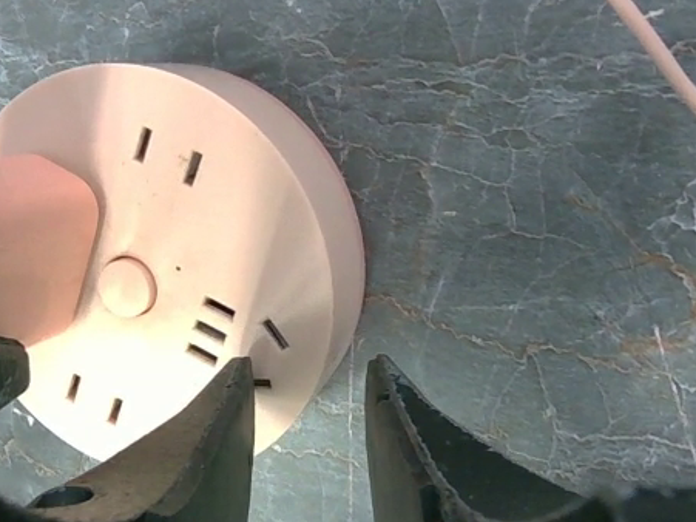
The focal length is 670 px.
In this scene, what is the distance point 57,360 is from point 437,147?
107mm

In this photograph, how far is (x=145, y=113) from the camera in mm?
146

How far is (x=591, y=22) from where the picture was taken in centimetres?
14.6

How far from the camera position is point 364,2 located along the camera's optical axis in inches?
6.31

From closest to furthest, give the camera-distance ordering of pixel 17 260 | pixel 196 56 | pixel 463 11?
pixel 17 260 < pixel 463 11 < pixel 196 56

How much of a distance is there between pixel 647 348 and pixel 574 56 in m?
0.066

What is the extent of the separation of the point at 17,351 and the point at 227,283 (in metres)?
0.045

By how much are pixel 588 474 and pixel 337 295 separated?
75 millimetres

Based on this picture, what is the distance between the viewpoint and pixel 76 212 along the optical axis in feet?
0.475

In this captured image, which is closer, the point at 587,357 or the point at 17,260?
the point at 17,260

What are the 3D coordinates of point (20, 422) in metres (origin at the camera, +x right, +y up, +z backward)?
(-0.110, -0.054, -0.216)

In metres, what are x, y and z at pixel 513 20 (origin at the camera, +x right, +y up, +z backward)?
(0.036, 0.053, -0.151)

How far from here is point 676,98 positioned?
0.143 metres

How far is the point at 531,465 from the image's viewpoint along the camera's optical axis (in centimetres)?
16.3

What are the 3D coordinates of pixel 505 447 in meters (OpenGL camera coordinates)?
(0.039, -0.046, -0.165)

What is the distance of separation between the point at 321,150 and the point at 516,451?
8.8cm

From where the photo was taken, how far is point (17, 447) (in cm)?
21.8

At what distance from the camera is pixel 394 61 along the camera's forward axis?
160mm

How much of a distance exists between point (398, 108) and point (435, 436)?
0.293 feet

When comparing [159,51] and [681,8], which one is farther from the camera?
[159,51]

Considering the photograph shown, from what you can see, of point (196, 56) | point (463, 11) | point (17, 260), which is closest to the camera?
point (17, 260)

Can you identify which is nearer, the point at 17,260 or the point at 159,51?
the point at 17,260

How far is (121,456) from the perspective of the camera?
0.287ft
